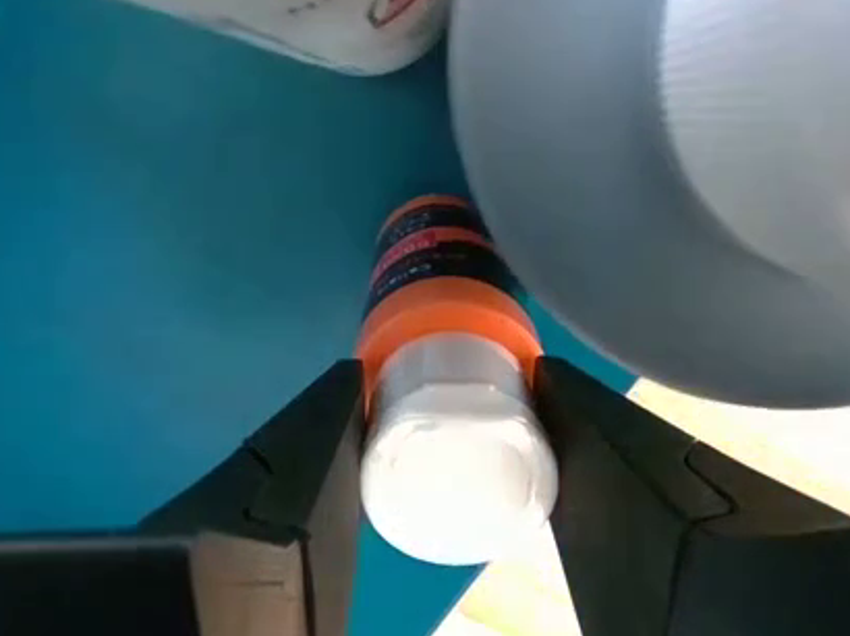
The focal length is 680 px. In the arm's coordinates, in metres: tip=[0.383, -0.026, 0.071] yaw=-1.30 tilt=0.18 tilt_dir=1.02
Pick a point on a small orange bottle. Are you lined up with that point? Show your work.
Small orange bottle: pixel (434, 295)
Where the gripper would land: (465, 392)
Error right in the picture ≈ -0.005 m
Error up in the picture ≈ 0.015 m
Picture right, in the arm's axes = (cos(yaw), sin(yaw)) = (cos(-1.30), sin(-1.30)) = (0.267, -0.964)
Picture up, in the arm's axes = (-sin(yaw), cos(yaw)) = (0.964, 0.267)
Move = error right × picture right + error up × picture up = -0.005 × (0.267, -0.964) + 0.015 × (0.964, 0.267) = (0.013, 0.009) m
New position = tip + move = (0.383, -0.026) + (0.013, 0.009) = (0.396, -0.017) m
Distance to move = √(0.013² + 0.009²) = 0.016 m
Lined up (within 0.02 m)? 0.016 < 0.02, so yes
